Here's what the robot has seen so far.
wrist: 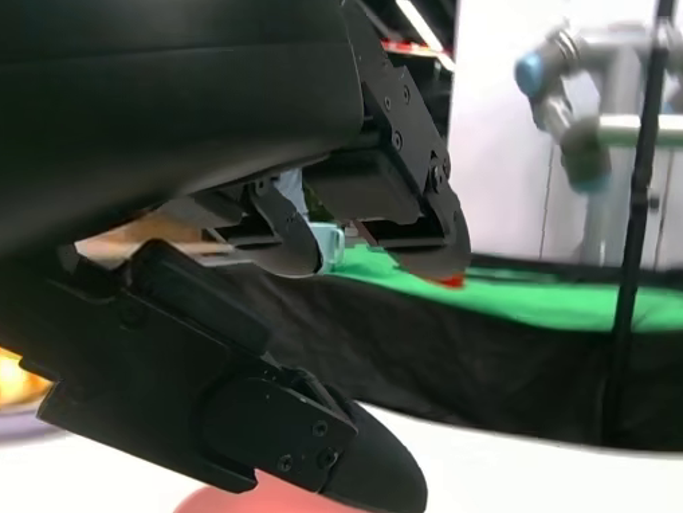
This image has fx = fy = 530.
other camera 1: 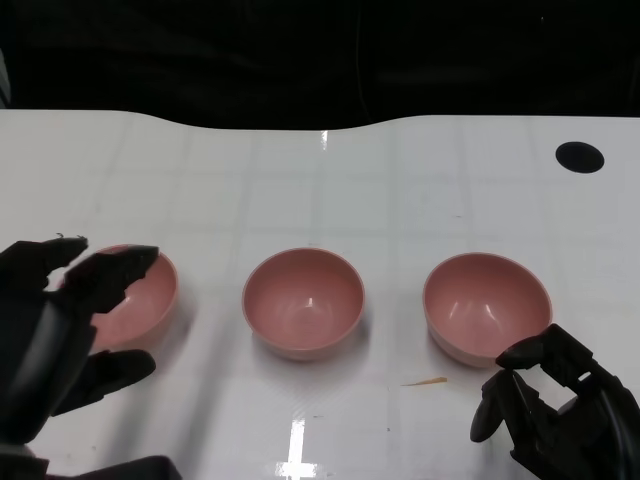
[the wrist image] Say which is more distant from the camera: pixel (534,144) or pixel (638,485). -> I think pixel (534,144).
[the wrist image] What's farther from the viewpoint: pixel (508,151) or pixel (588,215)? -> The farther one is pixel (508,151).
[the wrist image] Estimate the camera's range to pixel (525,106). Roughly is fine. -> Depth: 7 ft.
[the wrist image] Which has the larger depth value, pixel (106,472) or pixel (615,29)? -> Pixel (615,29) is further away.
